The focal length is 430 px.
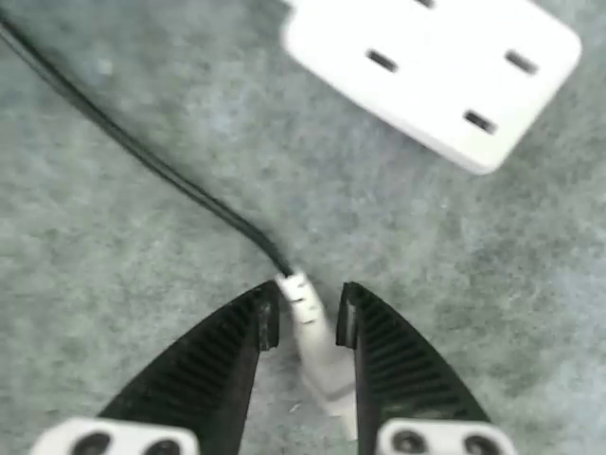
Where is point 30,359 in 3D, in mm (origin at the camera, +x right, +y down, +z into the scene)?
(-83, 43, 134)

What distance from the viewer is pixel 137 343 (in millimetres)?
134

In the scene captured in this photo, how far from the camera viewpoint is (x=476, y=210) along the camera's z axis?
124mm

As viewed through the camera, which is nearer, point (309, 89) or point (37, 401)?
point (309, 89)

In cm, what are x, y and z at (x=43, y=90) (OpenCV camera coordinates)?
(-5.9, -3.1, 10.0)

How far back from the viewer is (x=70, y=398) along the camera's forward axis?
14.2 centimetres

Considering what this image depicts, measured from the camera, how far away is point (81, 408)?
0.472 ft

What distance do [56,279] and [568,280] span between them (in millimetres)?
155

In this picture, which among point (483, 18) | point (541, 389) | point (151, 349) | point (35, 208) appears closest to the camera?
point (483, 18)

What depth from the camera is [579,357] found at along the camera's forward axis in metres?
0.154

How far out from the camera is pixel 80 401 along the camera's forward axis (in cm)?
14.3

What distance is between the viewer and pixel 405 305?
0.137 meters

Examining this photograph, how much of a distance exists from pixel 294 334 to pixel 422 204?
56 mm

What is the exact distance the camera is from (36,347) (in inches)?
5.19

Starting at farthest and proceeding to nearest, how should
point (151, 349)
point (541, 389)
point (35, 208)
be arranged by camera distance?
1. point (541, 389)
2. point (151, 349)
3. point (35, 208)

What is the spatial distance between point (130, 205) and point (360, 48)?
0.070 metres

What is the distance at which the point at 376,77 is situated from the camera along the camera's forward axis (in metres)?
0.089

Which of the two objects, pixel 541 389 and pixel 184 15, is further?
pixel 541 389

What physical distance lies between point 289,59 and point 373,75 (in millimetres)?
23

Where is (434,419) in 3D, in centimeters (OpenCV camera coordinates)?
(2.5, 3.6, 7.9)

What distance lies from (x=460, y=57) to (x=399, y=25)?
14mm

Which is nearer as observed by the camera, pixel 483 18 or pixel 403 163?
pixel 483 18

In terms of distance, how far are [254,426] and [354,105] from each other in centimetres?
11.8
